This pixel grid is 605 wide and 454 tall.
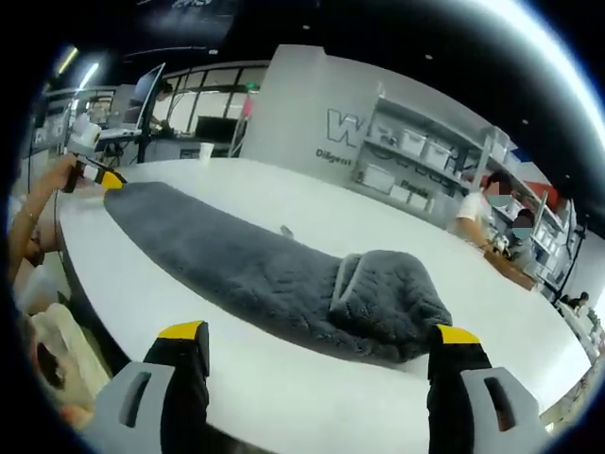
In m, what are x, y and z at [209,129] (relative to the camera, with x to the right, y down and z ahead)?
(-1.944, -2.007, 2.999)

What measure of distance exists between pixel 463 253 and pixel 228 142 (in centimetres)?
337.0

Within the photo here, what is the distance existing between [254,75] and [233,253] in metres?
4.149

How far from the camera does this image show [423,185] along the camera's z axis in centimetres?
252.0

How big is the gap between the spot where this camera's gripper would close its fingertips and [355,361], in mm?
68

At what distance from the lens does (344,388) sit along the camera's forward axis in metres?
0.124

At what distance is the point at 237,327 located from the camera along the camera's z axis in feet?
0.497

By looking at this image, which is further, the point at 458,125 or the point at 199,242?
the point at 458,125

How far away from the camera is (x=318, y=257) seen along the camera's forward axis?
11.35 inches

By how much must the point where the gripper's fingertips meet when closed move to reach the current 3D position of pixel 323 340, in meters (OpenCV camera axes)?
(-0.002, 0.038, 0.033)

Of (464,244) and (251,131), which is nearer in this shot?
(464,244)

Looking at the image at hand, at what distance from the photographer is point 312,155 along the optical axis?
2.725 meters

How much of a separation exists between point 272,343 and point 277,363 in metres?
0.020

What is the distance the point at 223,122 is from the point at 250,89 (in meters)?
0.853

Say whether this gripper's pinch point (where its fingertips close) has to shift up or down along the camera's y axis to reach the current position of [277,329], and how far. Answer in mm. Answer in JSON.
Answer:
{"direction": "down", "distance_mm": 27}

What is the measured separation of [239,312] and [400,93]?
3224 millimetres

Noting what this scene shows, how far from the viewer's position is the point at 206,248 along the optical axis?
0.711 ft

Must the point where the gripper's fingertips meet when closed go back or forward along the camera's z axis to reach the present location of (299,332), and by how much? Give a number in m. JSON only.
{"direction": "forward", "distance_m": 0.034}

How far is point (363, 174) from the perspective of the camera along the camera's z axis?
2352mm

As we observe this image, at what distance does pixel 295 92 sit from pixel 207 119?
188.3 cm

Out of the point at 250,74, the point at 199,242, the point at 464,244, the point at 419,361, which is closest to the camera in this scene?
the point at 419,361

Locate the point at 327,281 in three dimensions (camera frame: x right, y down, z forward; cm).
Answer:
(1.8, 5.5, 23.9)

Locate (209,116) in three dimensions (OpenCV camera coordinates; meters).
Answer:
(-1.982, -2.281, 2.952)

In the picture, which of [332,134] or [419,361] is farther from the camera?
[332,134]

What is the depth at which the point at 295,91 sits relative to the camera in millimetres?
2345

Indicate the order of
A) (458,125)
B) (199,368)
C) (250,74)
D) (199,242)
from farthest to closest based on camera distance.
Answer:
(250,74)
(458,125)
(199,242)
(199,368)

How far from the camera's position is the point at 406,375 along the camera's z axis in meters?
0.141
